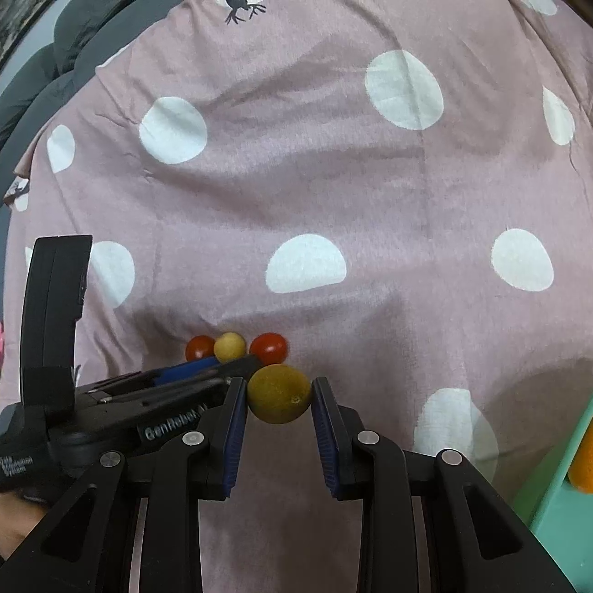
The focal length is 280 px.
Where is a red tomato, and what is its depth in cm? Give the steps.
Pixel: (269, 346)
Edges: (257, 337), (283, 360)
Size in pixels = sqrt((283 - 257)^2 + (360 - 337)^2) = 35 px
True size ≈ 2.5 cm
Distance from the camera = focal length * true size / size in pixels = 280 * 2.5 / 35 = 20.0 cm
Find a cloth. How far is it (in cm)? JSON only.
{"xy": [408, 190], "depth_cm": 20.3}
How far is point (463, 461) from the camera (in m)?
0.061
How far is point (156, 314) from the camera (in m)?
0.243
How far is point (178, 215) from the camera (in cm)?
25.3
